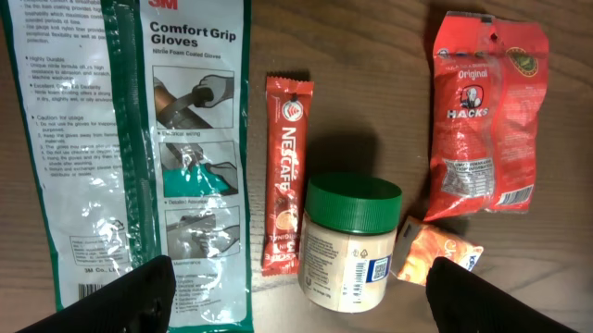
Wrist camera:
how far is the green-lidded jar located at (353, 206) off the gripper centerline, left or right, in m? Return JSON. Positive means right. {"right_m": 0.034}
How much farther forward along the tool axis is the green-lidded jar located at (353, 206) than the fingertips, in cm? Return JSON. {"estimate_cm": 8.3}
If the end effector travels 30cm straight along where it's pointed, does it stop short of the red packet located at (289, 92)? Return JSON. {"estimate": false}
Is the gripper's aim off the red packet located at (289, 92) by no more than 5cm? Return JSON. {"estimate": true}
